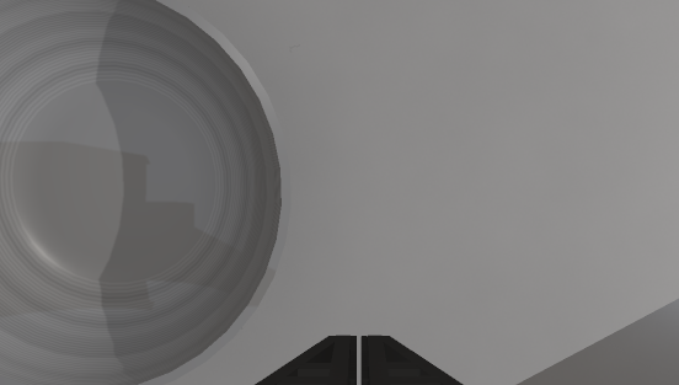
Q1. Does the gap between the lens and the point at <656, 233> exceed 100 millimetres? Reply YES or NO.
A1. YES

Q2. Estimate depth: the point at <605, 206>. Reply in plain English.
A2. About 219 millimetres.

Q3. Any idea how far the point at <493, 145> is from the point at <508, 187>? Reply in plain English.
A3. I'd say 16 millimetres.

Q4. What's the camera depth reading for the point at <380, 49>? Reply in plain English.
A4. About 218 millimetres.

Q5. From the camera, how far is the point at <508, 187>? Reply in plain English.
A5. Depth: 221 millimetres.

